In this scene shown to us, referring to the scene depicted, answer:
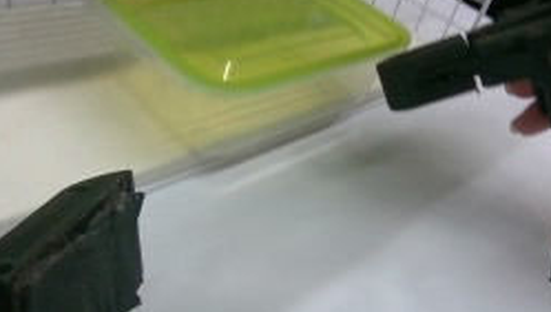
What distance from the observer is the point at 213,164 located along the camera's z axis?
252 millimetres

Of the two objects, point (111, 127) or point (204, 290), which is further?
point (111, 127)

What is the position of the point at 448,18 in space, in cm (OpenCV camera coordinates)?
(17.9, -14.2, 49.5)

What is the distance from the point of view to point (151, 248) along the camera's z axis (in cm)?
20.6

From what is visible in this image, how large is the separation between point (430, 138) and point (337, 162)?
8.2 centimetres

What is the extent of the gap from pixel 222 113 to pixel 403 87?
100mm

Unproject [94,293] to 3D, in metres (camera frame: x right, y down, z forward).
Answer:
(-0.029, 0.022, 0.077)

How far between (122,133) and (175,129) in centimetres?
2.6

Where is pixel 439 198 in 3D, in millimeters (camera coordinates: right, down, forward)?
(96, 25, 274)

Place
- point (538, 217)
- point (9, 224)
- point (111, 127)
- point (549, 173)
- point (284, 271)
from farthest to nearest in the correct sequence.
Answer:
point (549, 173) → point (538, 217) → point (111, 127) → point (284, 271) → point (9, 224)

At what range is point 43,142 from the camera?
219mm

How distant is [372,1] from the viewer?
0.478 metres

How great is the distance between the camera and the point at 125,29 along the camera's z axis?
0.715ft

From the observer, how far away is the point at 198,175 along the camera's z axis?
24.5cm

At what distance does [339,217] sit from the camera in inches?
9.59

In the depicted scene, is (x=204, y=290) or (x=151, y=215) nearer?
(x=204, y=290)

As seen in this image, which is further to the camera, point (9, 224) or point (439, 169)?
point (439, 169)

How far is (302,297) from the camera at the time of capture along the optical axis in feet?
0.663

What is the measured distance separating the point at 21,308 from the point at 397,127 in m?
0.287

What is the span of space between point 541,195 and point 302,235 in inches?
6.78

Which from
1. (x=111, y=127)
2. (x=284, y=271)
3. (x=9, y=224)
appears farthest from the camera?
(x=111, y=127)

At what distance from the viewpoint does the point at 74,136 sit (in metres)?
0.227

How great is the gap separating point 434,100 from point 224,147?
0.106 meters
